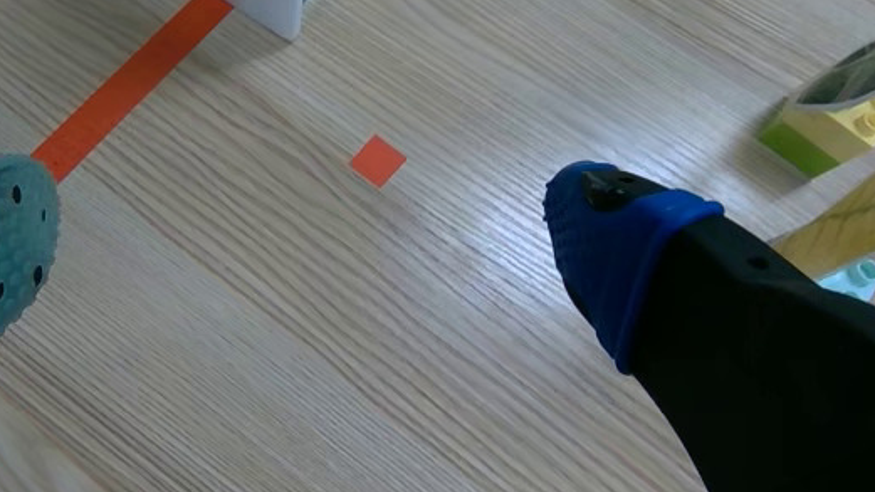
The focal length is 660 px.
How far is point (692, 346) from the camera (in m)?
0.082
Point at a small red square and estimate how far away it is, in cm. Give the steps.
Position in the image: (377, 162)
Endpoints: (362, 148), (392, 174)
Size in pixels = sqrt((392 - 362)**2 + (174 - 148)**2) = 40 px
True size ~ 1.9 cm
Depth = focal length * true size / size in pixels = 660 * 1.9 / 40 = 31.4 cm
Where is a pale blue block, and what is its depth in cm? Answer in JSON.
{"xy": [859, 281], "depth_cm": 28.5}
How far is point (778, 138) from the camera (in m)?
0.328
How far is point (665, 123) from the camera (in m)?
0.339
